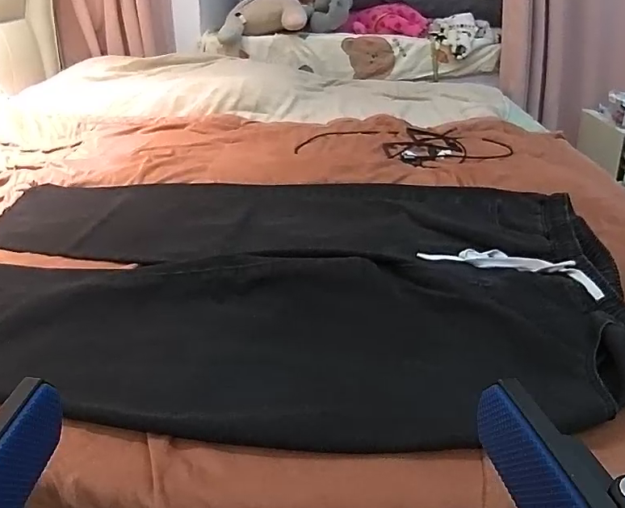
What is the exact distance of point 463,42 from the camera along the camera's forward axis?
1953 millimetres

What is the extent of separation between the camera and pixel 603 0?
1646 millimetres

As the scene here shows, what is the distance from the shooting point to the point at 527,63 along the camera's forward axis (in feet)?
5.901

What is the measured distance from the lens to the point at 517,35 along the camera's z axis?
1.774 meters

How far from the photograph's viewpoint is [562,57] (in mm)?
1772
